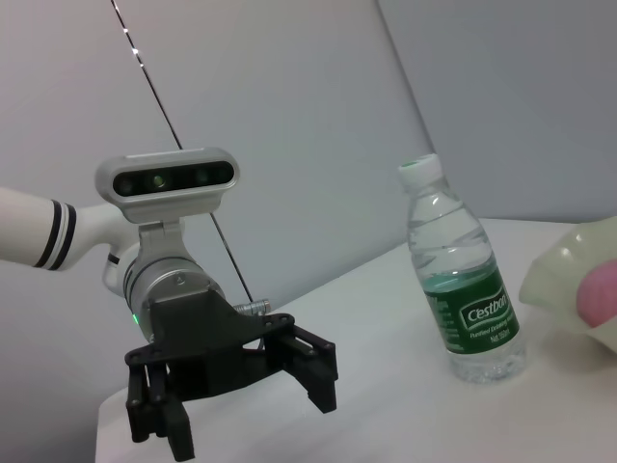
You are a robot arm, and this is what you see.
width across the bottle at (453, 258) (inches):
2.3
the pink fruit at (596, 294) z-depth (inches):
16.0
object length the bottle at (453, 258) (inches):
7.0
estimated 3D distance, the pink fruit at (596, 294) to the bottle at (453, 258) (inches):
3.9
